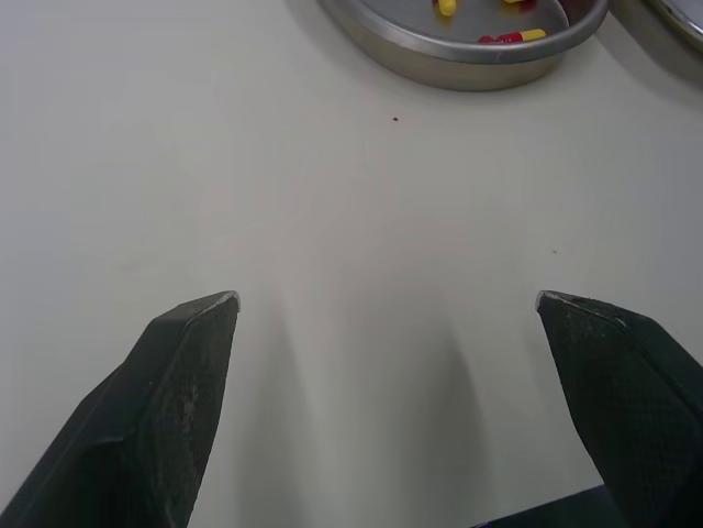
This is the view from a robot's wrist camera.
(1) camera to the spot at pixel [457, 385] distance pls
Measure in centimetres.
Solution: 13.5
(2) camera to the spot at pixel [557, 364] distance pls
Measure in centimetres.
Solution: 9.4
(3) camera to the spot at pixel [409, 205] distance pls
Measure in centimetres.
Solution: 16.4
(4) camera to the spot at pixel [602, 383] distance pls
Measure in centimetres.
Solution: 7.6
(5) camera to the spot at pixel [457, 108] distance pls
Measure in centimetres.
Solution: 18.4
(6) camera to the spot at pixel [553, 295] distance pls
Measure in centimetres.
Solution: 9.6
